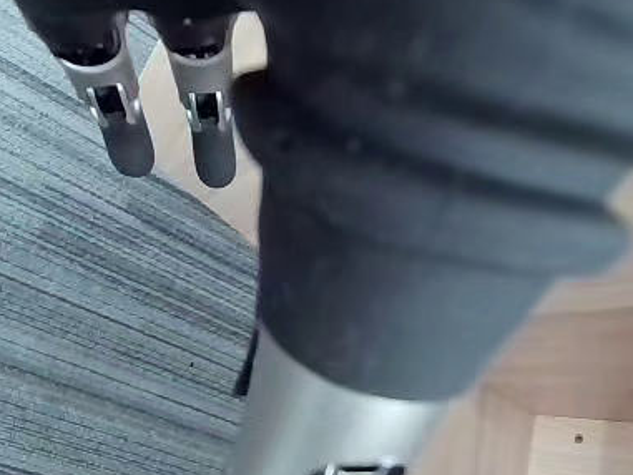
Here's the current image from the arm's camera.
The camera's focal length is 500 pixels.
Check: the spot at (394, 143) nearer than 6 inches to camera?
yes

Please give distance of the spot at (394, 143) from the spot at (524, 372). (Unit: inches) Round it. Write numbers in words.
twenty-five inches

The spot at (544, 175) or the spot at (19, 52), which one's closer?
the spot at (544, 175)

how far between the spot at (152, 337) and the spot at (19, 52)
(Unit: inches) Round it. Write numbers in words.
fifteen inches

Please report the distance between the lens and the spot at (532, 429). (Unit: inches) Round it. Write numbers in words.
thirty-two inches

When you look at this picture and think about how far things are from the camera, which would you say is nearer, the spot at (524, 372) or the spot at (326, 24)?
the spot at (326, 24)

